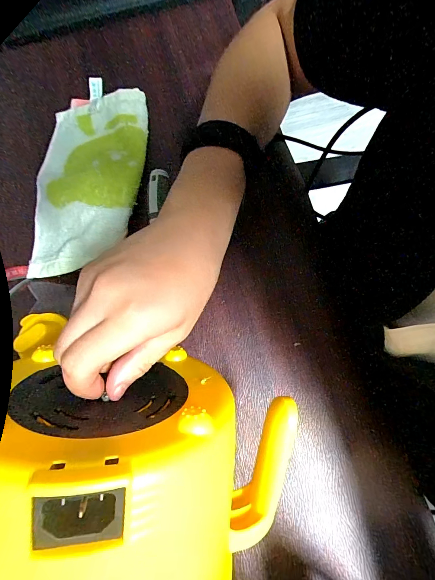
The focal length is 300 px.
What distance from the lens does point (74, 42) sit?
1.223 feet

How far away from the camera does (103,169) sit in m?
0.355

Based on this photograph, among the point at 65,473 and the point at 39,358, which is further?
the point at 39,358

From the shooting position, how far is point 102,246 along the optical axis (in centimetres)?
32.6

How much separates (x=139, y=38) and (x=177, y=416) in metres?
0.412

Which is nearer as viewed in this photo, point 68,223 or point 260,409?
point 260,409

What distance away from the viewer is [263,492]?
21.2cm

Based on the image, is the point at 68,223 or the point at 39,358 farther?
the point at 68,223

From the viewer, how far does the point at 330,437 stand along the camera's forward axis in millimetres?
284

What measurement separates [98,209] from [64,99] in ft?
0.925

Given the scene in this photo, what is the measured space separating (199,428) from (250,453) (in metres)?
0.173

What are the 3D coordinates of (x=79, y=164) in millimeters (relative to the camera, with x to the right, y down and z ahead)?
(-169, -154, 361)

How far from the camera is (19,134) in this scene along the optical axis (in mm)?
547

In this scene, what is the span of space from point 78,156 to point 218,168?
0.251 m

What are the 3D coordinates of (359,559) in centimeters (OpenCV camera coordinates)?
(12.3, 23.3, 25.6)

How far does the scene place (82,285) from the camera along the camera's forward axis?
165 mm

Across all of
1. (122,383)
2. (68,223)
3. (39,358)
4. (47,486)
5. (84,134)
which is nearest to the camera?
(47,486)

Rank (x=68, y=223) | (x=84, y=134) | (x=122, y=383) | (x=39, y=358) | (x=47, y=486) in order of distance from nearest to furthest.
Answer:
(x=47, y=486) → (x=122, y=383) → (x=39, y=358) → (x=68, y=223) → (x=84, y=134)

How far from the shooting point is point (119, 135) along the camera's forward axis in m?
0.376

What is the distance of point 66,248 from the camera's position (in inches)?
12.69

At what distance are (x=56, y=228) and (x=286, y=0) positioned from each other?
32.1 cm

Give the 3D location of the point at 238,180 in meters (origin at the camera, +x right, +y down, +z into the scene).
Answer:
(0.015, -0.079, 0.214)

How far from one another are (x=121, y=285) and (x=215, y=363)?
0.587ft
